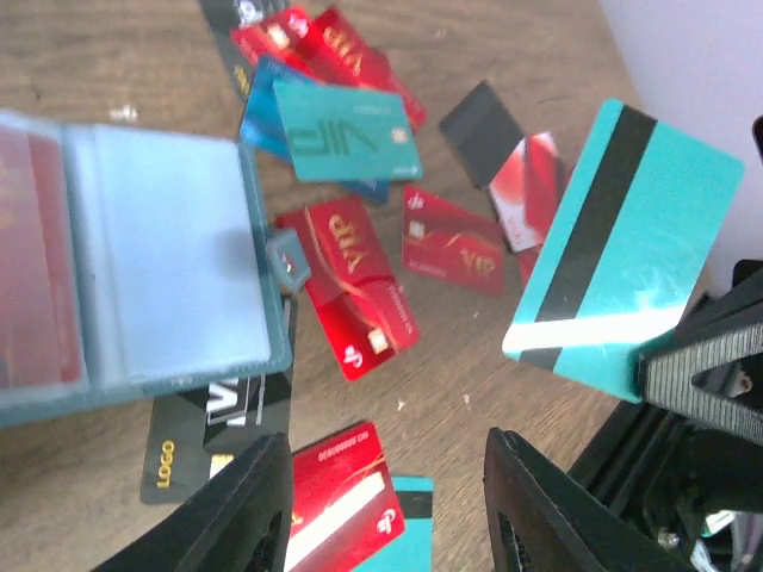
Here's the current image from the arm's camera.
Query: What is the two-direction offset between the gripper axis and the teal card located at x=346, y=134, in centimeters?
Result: 2.3 to the left, 4.2 up
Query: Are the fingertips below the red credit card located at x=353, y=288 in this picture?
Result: yes
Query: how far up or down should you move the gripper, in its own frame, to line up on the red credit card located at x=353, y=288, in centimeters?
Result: 2.7 down
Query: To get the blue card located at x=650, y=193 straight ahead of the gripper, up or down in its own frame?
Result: up
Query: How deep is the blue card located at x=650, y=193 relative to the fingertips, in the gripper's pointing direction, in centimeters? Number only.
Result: 7.3
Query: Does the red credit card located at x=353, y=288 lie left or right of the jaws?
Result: left
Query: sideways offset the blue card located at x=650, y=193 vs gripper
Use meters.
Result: 0.082 to the right
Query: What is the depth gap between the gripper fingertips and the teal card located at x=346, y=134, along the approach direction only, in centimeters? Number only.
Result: 19.4
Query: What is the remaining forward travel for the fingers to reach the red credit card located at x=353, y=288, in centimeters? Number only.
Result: 14.3
